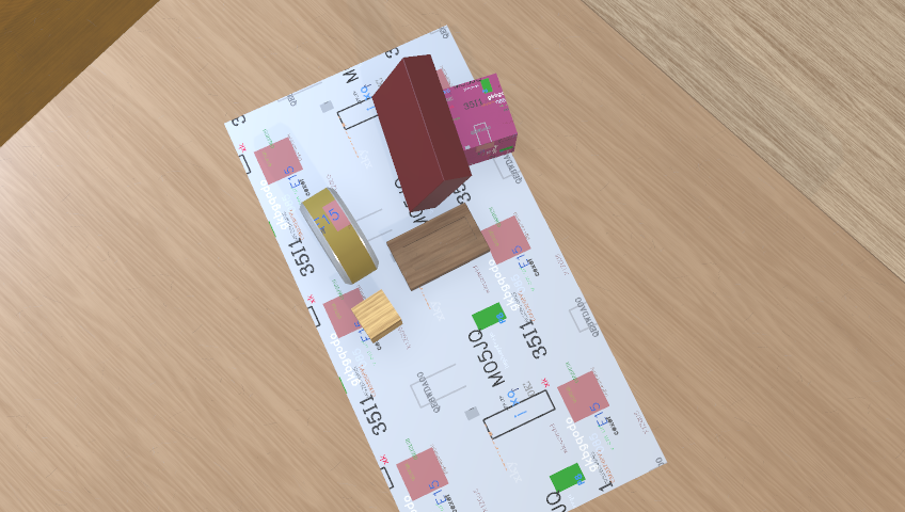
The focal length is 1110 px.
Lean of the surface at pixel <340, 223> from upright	88°
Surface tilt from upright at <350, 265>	37°
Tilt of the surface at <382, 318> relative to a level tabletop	0°
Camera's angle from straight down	12°
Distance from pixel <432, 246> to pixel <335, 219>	0.11 meters
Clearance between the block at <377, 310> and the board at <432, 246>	0.02 meters
